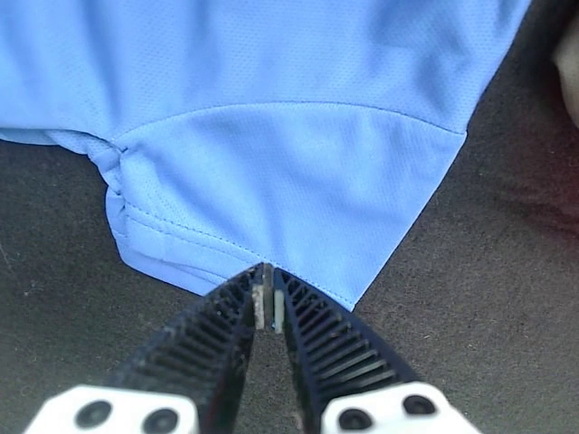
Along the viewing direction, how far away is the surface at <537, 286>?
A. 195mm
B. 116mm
A. 195mm

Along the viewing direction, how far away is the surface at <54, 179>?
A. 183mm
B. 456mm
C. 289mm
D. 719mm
A. 183mm

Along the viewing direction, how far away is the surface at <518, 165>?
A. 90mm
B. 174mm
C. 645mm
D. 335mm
B. 174mm

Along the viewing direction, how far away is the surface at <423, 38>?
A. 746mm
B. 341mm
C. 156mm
C. 156mm

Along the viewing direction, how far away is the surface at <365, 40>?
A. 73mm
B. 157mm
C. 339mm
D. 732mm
B. 157mm

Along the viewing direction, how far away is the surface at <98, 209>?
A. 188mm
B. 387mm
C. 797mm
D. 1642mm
A. 188mm

